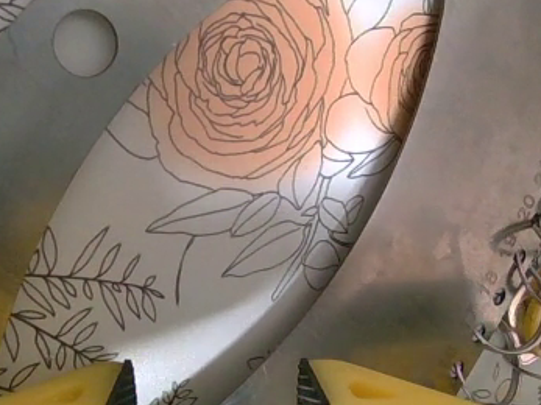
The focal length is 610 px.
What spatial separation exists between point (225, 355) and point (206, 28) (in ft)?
0.19

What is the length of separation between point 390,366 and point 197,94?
0.07 m

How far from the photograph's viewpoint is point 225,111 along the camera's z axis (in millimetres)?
98

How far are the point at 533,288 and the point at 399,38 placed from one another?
0.08m

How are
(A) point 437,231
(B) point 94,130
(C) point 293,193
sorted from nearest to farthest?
1. (B) point 94,130
2. (C) point 293,193
3. (A) point 437,231

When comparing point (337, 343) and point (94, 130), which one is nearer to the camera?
point (94, 130)

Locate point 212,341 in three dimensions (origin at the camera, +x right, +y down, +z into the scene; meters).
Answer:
(-0.010, 0.025, 0.109)

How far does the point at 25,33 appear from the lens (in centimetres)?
7.6

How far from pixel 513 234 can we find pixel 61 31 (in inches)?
4.32

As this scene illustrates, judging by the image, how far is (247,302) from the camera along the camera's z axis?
11.1 cm

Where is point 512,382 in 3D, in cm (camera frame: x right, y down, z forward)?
(6.2, 4.6, 16.6)

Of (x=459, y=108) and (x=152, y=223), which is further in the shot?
(x=459, y=108)

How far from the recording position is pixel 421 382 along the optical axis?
140 millimetres

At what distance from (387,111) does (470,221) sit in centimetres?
3.4

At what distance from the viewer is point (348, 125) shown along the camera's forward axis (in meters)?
0.11

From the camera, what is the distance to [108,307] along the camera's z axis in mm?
95

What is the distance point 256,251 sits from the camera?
10.9 centimetres

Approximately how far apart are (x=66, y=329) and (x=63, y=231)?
0.02 metres

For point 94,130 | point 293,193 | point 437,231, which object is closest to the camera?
point 94,130

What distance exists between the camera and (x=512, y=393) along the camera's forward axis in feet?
0.55

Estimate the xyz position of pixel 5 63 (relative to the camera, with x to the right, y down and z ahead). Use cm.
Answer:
(-3.5, -1.8, 7.6)

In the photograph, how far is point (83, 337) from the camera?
0.09m
